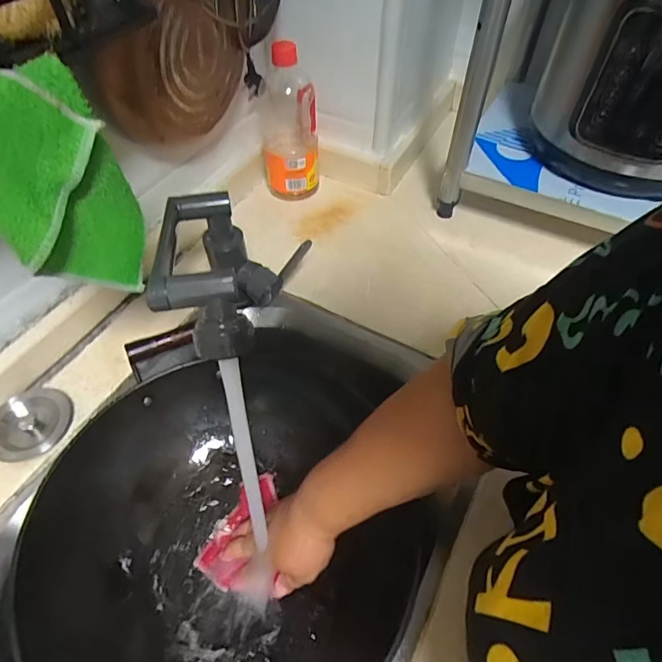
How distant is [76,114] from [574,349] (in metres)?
0.321

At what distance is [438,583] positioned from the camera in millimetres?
408

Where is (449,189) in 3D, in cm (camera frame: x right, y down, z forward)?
(17.8, -21.3, 67.7)

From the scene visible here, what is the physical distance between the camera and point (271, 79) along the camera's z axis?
654 mm

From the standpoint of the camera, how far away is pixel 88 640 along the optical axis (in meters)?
0.396

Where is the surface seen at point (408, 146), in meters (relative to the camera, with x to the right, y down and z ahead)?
(0.125, -0.296, 0.721)

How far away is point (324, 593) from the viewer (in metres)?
0.470

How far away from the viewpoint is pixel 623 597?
162mm

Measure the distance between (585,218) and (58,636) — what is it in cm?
74.2

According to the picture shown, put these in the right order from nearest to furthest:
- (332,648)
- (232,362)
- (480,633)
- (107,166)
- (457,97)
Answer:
(480,633) < (107,166) < (232,362) < (332,648) < (457,97)

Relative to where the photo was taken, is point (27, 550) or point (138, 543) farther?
point (138, 543)

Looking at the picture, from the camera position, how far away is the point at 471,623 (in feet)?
0.758

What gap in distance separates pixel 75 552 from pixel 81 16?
0.493 metres

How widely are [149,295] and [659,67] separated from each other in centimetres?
55.6

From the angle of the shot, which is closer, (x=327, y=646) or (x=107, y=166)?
(x=107, y=166)

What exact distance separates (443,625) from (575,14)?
0.669m

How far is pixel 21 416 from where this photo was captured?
0.494 metres

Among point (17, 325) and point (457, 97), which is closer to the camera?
point (17, 325)

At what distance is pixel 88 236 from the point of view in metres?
0.334

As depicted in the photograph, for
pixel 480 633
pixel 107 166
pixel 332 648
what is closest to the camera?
pixel 480 633

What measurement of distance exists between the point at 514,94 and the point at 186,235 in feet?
1.977

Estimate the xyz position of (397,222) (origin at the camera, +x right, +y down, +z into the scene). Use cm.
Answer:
(10.5, -17.0, 70.4)

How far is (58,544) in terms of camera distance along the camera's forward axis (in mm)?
440
